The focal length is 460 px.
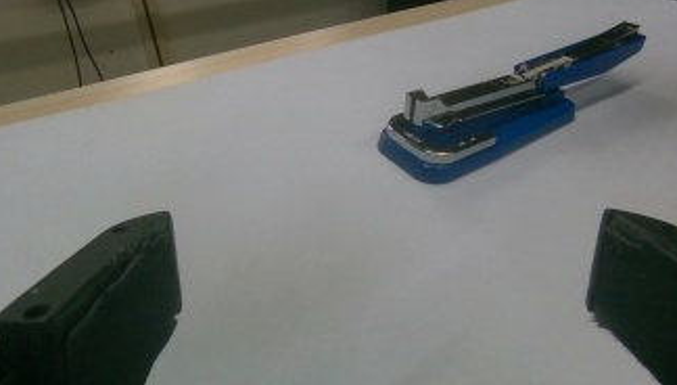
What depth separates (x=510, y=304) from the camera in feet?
0.61

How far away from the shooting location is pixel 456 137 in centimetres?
25.8

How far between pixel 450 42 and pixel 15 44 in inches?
47.04

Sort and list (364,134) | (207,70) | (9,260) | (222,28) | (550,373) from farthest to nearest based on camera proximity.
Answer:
1. (222,28)
2. (207,70)
3. (364,134)
4. (9,260)
5. (550,373)

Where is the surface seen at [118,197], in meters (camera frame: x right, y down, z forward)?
(-0.122, 0.003, 0.250)

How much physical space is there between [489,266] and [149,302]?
0.16 m

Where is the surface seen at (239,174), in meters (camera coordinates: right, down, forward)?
(-0.058, -0.010, 0.264)

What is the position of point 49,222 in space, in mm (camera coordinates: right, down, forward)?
(-151, 16, 234)

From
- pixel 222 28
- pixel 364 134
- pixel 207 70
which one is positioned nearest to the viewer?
pixel 364 134

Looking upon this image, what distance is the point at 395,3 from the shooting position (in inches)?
56.12

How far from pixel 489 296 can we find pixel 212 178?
0.534ft

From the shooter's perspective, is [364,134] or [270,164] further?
[364,134]

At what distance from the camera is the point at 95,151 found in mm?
287

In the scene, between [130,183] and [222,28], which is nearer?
[130,183]

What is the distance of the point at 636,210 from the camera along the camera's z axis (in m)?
0.23

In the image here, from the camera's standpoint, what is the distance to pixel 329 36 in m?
0.50

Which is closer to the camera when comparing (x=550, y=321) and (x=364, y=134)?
(x=550, y=321)

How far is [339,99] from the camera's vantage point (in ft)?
1.11

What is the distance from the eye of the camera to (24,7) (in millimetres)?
1122

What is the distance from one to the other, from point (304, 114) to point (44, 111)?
8.89 inches

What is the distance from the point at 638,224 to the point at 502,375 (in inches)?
4.07

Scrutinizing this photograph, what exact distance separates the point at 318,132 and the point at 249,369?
6.67 inches

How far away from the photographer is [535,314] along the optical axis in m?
0.18
